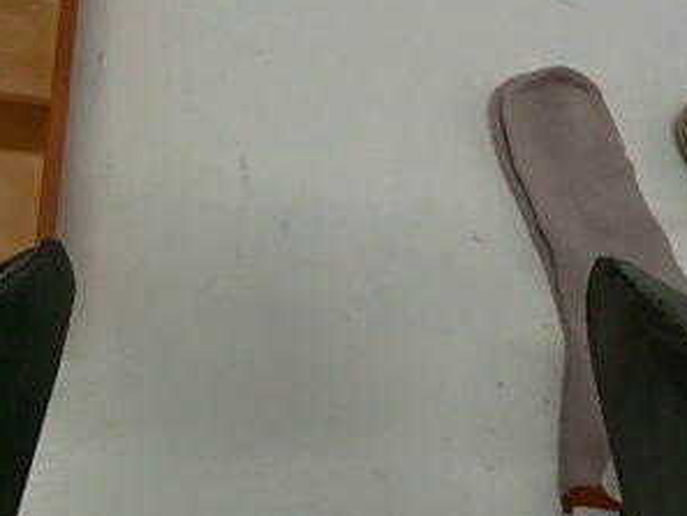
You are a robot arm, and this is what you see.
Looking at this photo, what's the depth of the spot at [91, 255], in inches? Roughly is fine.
16 inches
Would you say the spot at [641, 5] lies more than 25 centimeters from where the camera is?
yes
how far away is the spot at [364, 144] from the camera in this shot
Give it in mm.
465 millimeters
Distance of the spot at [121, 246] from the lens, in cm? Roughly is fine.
41 centimeters
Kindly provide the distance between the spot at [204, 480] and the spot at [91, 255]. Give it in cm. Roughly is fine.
11 centimeters
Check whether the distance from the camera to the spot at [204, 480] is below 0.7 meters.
yes
